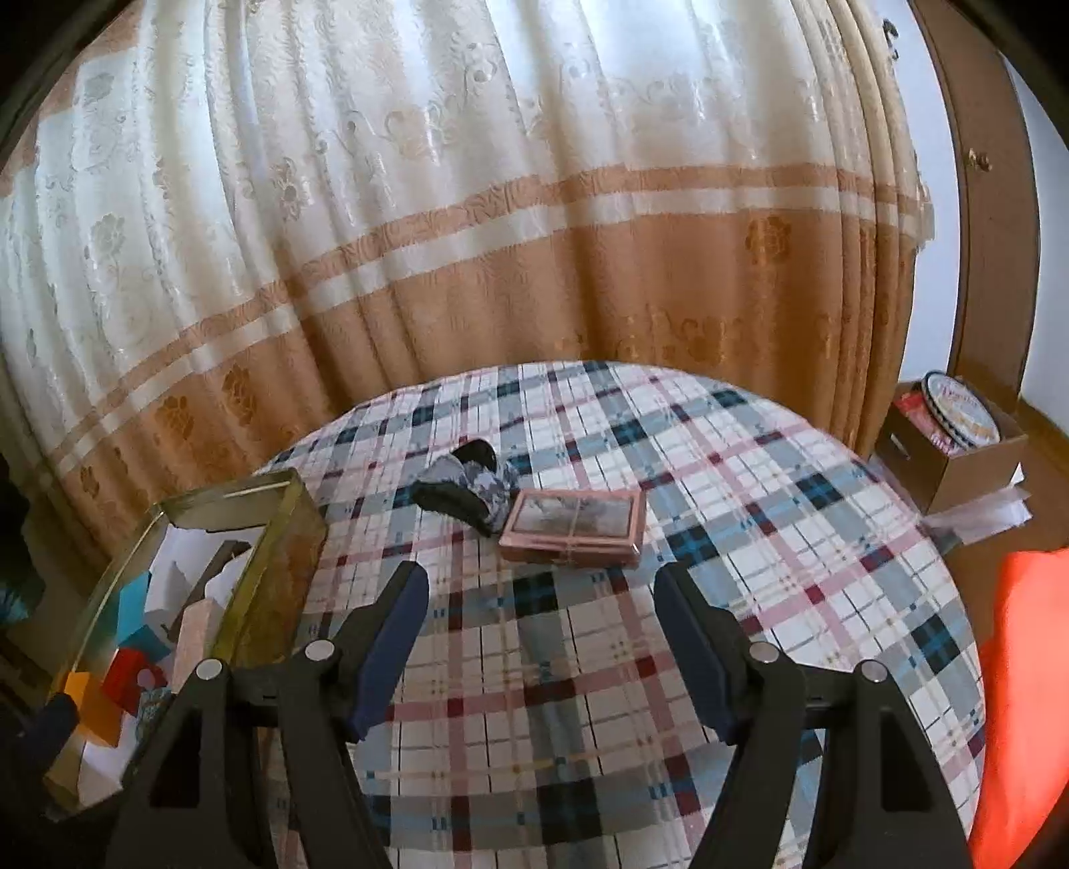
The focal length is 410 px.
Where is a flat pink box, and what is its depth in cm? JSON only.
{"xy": [574, 522], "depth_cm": 20.7}
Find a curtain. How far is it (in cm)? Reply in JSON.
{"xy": [467, 234], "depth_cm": 38.4}
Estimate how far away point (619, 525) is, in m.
0.200
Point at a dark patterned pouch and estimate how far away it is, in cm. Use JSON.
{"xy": [467, 487], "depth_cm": 22.9}
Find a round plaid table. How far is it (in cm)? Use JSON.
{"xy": [768, 535], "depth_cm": 18.1}
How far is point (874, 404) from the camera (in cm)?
52.9
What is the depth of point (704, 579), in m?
0.175
